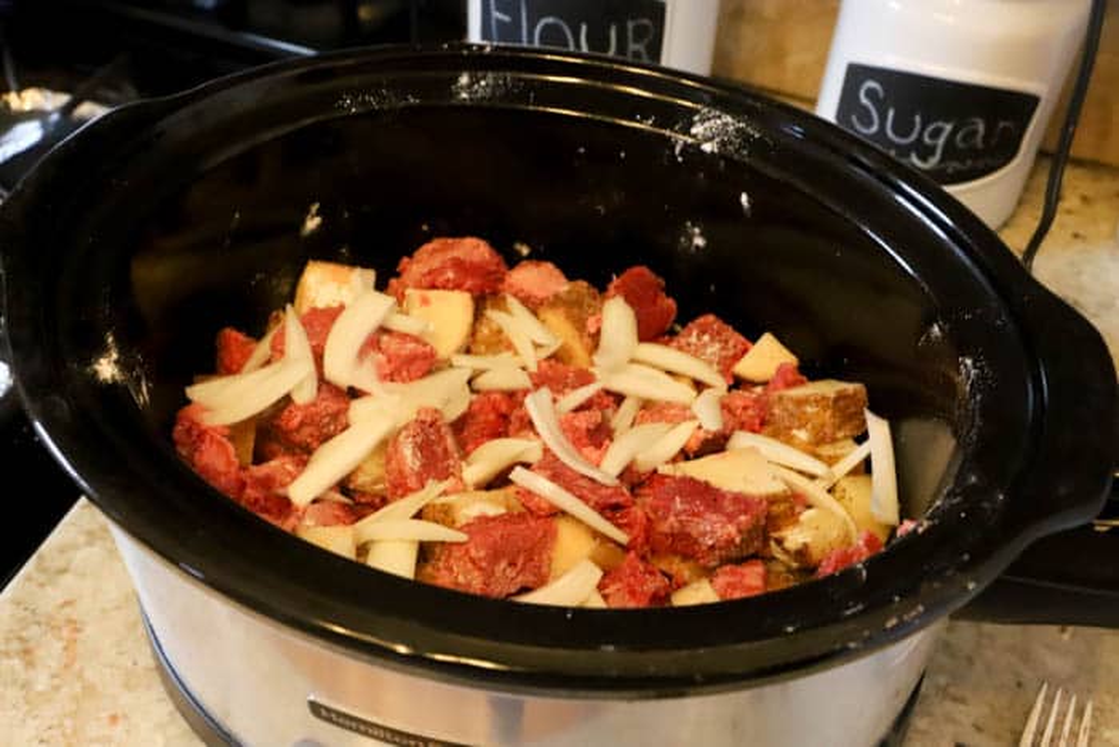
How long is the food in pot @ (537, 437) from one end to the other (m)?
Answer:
0.260
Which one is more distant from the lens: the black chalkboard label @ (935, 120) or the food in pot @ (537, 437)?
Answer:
black chalkboard label
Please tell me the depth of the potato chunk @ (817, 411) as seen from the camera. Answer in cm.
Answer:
64.3
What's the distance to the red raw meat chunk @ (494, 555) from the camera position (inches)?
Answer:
22.7
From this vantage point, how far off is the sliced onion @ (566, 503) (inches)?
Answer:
23.6
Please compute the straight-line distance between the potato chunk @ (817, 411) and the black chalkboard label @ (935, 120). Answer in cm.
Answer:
17.9
